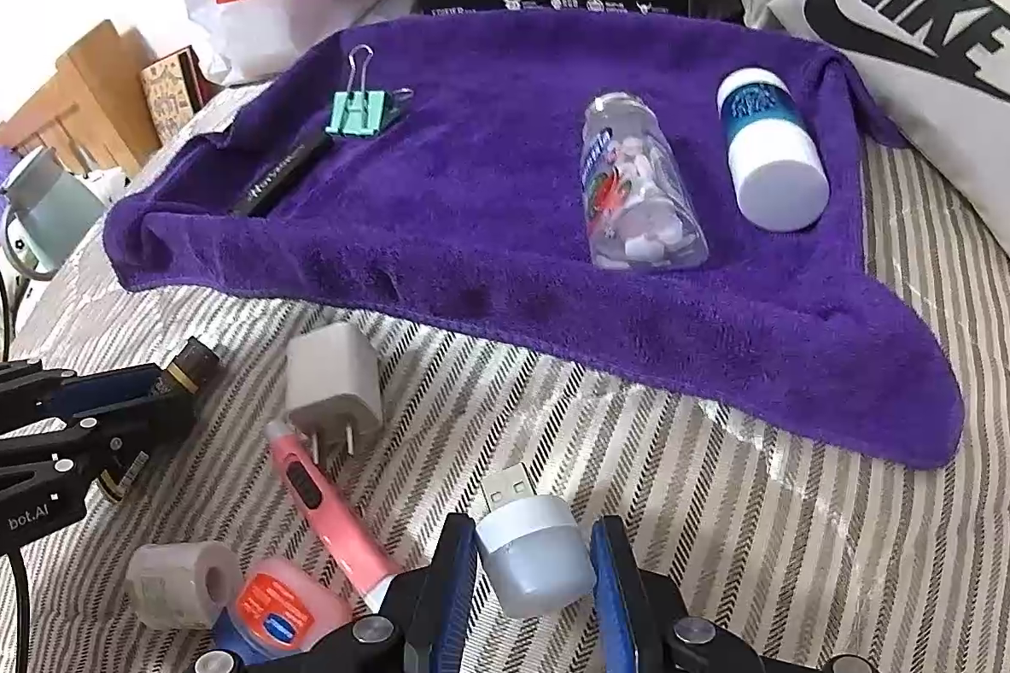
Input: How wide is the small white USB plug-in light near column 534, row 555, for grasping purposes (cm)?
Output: 2.3 cm
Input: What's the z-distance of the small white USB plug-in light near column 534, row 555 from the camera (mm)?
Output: 111 mm
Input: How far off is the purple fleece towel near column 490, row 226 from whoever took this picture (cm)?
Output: 20.1 cm
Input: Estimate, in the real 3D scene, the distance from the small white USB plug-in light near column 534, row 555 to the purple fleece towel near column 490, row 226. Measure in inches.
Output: 5.4 in
